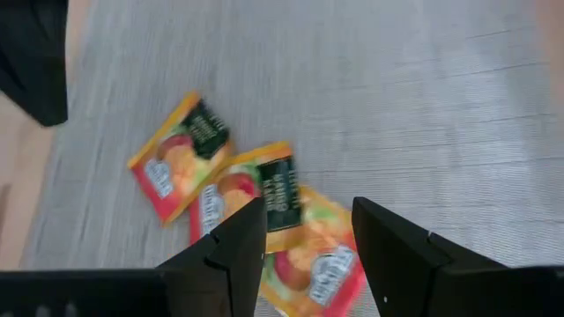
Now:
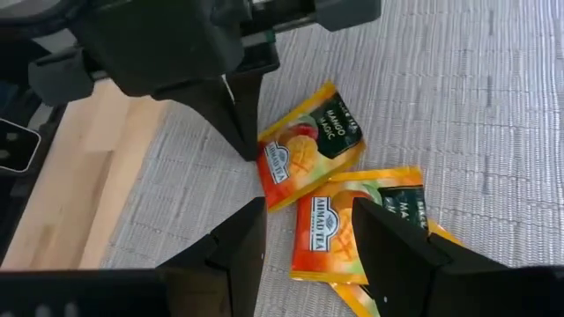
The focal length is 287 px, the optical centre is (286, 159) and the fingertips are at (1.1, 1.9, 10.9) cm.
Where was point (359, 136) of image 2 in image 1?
[227, 133]
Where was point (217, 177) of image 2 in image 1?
[111, 201]
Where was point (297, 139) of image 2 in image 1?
[174, 150]
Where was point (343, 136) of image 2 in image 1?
[214, 137]
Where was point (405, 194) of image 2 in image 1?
[280, 166]
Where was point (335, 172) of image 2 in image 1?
[216, 169]
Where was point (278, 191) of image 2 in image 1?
[166, 205]
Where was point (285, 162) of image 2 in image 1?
[168, 174]
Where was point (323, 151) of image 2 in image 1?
[200, 155]
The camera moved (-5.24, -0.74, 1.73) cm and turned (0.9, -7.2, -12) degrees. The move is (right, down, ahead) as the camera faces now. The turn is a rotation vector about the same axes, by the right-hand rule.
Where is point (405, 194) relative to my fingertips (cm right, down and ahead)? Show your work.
Same point in image 1: (280, 166)
Lens distortion: small
Without the rotation = (280, 166) rotated by (-0.9, 7.2, 12) degrees = (314, 173)
Parallax in x = 314 - 405 = -91 px
Pixels from centre = 314 - 286 = 28 px
Depth = (focal length × move right - pixels from centre × move ahead) / parallax = (287 × (-5.24) - 28 × 1.73) / (-91) = (-1503.88 - 48.44) / (-91) = -1552.32 / (-91) = 17.1 cm
Right of the camera = (x - centre x) × depth / focal length = (405 - 286) × 17.1 / 287 = 7.1 cm
Down from the camera = (y - centre y) × depth / focal length = (194 - 159) × 17.1 / 287 = 2.1 cm
Offset = (right, down, depth) - fingertips = (7.1, 2.1, 17.1) - (1.1, 1.9, 10.9) = (6.0, 0.2, 6.2) cm
Would closing now pinch that exact spot? no
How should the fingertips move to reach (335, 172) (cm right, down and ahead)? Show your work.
Same point in image 1: (216, 169)
Lens distortion: small
Without the rotation = (216, 169) rotated by (-0.9, 7.2, 12) degrees = (252, 162)
Parallax in x = 252 - 335 = -83 px
Pixels from centre = 252 - 286 = -34 px
Depth = (focal length × move right - pixels from centre × move ahead) / parallax = (287 × (-5.24) - (-34) × 1.73) / (-83) = (-1503.88 - (-58.82)) / (-83) = -1445.06 / (-83) = 17.4 cm
Right of the camera = (x - centre x) × depth / focal length = (335 - 286) × 17.4 / 287 = 3.0 cm
Down from the camera = (y - centre y) × depth / focal length = (172 - 159) × 17.4 / 287 = 0.8 cm
Offset = (right, down, depth) - fingertips = (3.0, 0.8, 17.4) - (1.1, 1.9, 10.9) = (1.9, -1.1, 6.5) cm
Would closing now pinch that exact spot? no
